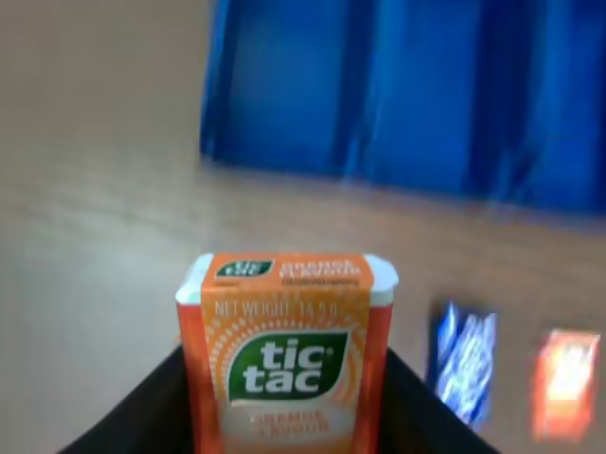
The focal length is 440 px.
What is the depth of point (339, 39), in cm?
30.7
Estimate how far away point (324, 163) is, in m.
0.30
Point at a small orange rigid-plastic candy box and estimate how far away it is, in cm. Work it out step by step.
Location: (284, 313)
Edges: (185, 353), (385, 353)
Apparent size = 385 - 185 = 200 px
Actual size: about 3.3 cm
Distance = focal length * actual size / apparent size = 440 * 3.3 / 200 = 7.3 cm
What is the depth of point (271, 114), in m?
0.30
